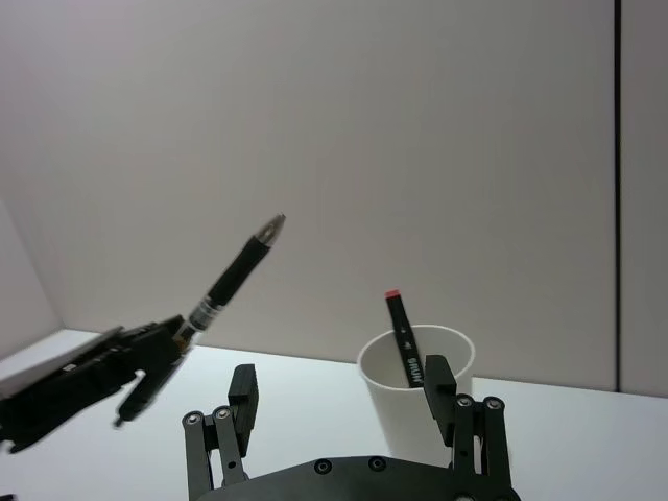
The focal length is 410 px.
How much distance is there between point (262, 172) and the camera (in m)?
0.483

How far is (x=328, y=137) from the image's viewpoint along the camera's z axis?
0.427 metres

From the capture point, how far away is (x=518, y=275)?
39.8 cm

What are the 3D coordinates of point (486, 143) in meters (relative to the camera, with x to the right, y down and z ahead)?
(0.136, -0.094, 0.360)

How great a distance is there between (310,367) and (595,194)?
0.375 metres

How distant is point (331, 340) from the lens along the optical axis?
546 mm

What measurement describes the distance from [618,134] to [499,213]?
109 millimetres

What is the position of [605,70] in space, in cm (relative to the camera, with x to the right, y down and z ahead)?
(20.3, -13.4, 30.1)

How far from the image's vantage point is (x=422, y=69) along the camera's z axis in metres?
0.358

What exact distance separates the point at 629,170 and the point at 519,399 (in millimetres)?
234

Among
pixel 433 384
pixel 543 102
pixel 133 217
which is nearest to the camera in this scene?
pixel 433 384

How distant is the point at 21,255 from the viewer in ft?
2.550

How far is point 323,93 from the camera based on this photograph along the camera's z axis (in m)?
0.408

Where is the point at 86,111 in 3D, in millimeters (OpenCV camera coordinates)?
(-346, -197, 573)

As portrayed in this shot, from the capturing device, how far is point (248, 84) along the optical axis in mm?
440

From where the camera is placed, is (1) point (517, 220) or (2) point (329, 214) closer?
(1) point (517, 220)

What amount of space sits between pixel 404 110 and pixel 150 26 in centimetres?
31.4

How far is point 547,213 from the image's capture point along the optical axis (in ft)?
1.187

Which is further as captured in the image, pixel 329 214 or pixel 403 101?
pixel 329 214

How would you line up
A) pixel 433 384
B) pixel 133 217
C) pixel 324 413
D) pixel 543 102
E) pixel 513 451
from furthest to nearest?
pixel 133 217
pixel 324 413
pixel 513 451
pixel 543 102
pixel 433 384

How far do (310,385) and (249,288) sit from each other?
0.159 m

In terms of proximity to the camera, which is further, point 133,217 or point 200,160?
point 133,217

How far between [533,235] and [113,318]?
0.747 metres
